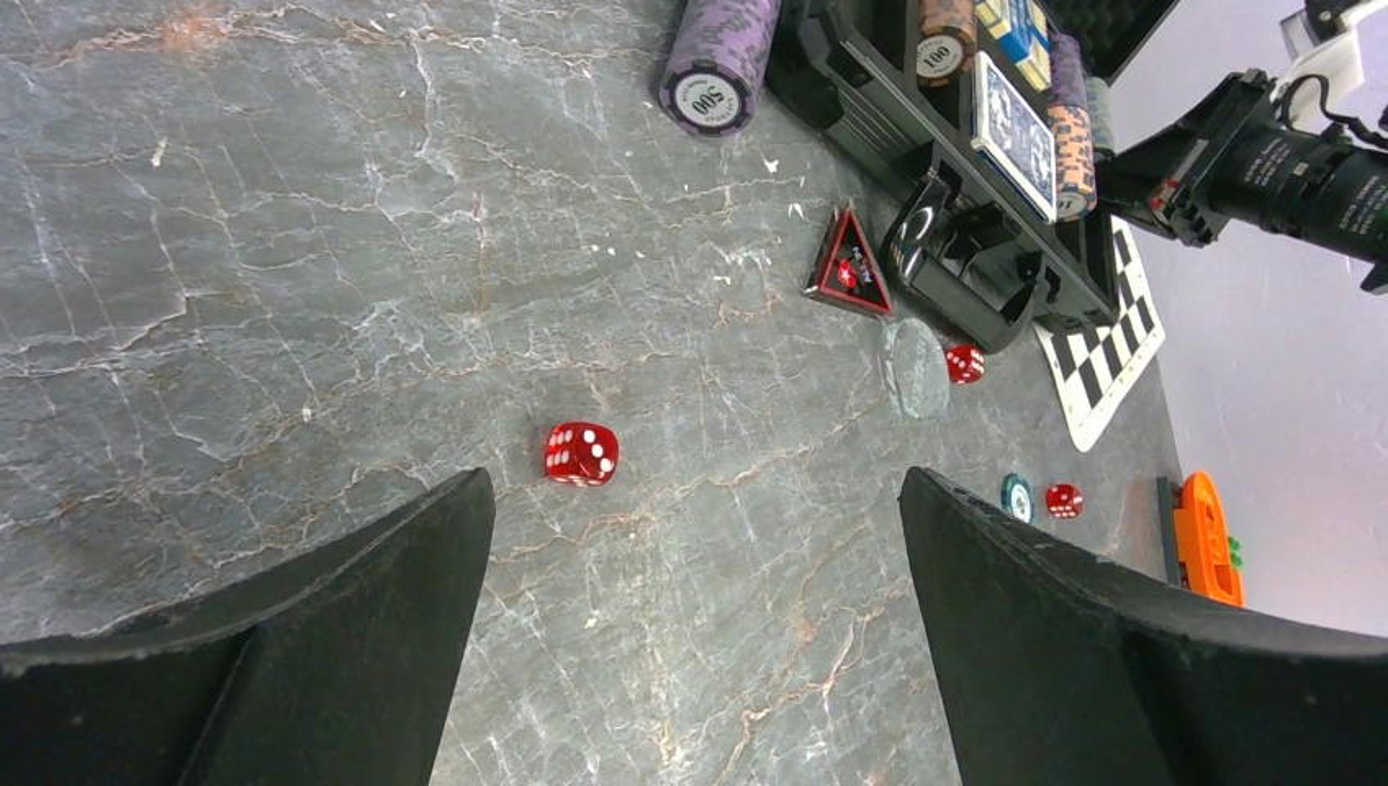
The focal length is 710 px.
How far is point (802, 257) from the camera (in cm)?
34.7
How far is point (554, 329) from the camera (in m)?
0.24
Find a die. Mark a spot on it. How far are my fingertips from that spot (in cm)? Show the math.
Where the fingertips would meet: pixel (695, 484), depth ≈ 14.9 cm
Die: pixel (581, 454), depth ≈ 22.2 cm
Forward = object depth − fingertip depth = 22.2 − 14.9 = 7.3 cm
Right of the fingertips ≈ -3.7 cm
Down from the fingertips ≈ 0.0 cm
Straight-line distance = √(forward² + right² + down²) = √(7.3² + (-3.7)² + 0.0²) = 8.2 cm
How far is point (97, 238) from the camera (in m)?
0.16
